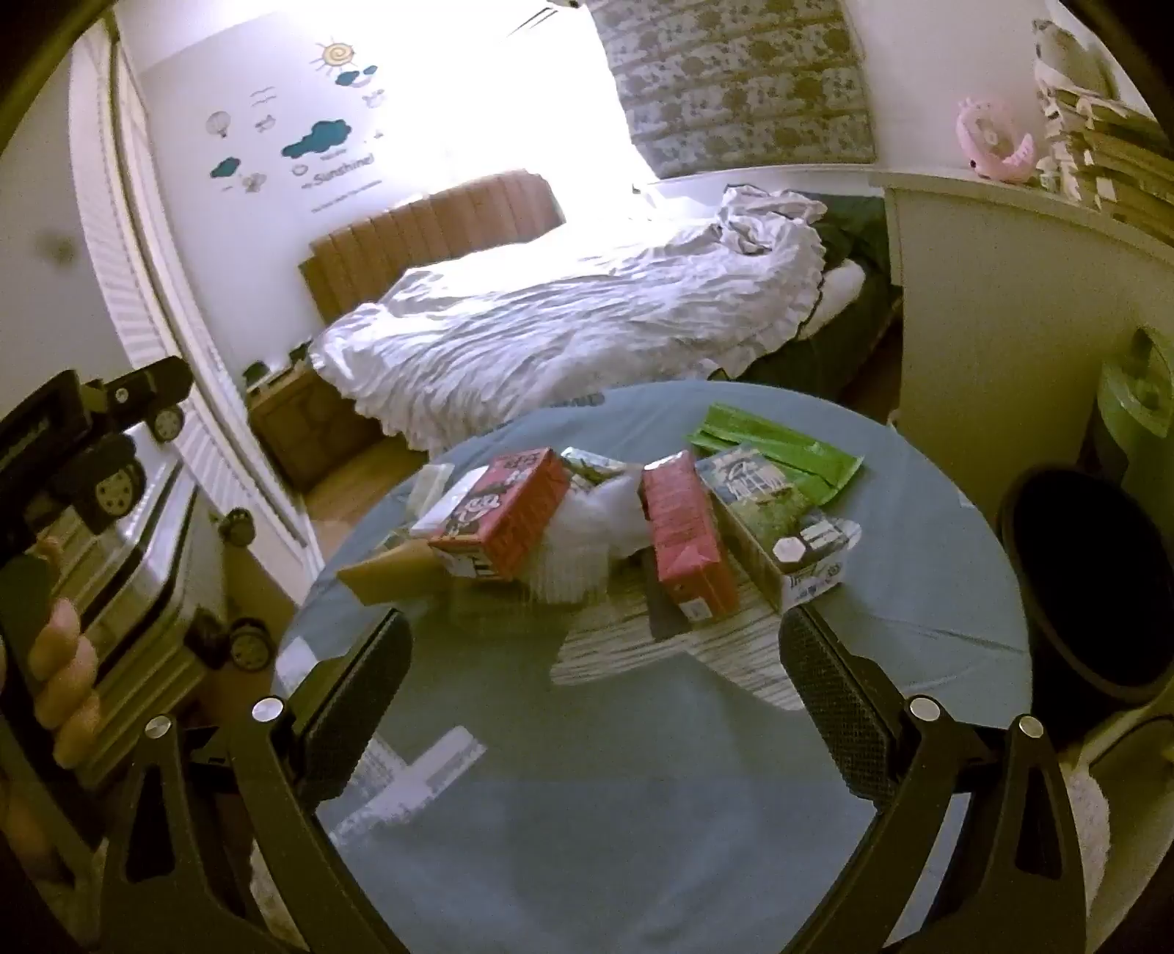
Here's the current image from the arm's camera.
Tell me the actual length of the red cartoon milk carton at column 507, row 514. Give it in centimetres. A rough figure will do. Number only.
10
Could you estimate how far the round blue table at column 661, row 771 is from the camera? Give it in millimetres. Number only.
196
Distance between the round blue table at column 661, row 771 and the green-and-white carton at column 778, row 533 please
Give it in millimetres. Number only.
145
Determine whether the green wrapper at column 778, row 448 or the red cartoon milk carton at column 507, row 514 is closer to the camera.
red cartoon milk carton
